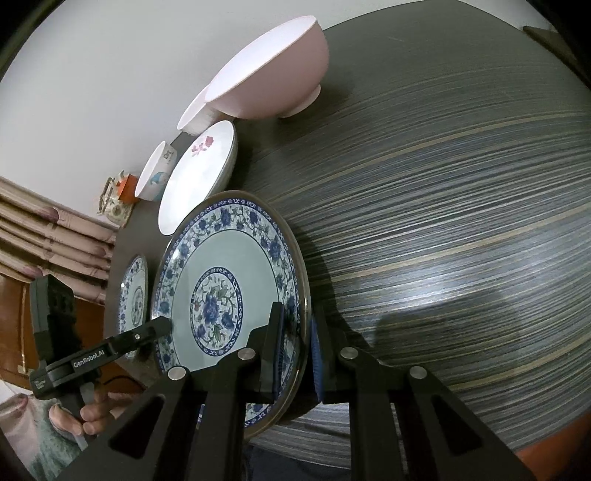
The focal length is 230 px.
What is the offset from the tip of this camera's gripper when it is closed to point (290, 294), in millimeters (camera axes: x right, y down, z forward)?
(-4, -11, -1)

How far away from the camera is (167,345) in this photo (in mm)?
191

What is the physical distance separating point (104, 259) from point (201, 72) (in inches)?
41.17

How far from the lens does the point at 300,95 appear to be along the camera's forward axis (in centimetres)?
17.8

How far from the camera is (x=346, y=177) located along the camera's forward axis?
160mm

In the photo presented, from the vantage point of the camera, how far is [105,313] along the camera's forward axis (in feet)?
1.775

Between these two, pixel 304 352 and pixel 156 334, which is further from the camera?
pixel 156 334

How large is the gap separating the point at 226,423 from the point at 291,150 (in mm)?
213

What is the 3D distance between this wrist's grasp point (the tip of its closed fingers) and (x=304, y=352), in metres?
0.028

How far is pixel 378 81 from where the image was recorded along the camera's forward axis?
6.68 inches

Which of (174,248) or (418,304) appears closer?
(418,304)

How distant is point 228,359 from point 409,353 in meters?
0.092

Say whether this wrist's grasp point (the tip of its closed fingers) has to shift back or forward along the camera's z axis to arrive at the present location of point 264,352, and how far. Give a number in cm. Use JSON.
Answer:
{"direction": "back", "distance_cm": 4.8}

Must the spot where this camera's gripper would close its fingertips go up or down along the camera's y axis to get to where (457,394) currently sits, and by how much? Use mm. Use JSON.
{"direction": "down", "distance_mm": 39}

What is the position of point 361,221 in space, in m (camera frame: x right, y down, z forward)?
(0.042, -0.018, 0.143)

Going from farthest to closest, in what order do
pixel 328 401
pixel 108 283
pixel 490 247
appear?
pixel 108 283 → pixel 490 247 → pixel 328 401

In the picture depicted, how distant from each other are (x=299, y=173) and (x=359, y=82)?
0.125 metres

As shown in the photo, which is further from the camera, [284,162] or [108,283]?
[108,283]

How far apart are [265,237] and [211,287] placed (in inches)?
2.89

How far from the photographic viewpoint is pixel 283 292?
13.5 centimetres

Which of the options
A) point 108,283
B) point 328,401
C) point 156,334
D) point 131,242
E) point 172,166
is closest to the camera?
point 328,401

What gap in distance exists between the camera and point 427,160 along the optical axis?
12.6 centimetres

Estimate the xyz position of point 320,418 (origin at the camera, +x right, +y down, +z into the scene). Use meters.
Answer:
(0.015, 0.108, 0.117)

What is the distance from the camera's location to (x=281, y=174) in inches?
7.91

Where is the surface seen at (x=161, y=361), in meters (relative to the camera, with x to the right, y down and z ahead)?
(-0.138, 0.114, 0.184)

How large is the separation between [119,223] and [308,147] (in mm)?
694

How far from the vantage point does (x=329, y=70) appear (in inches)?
8.58
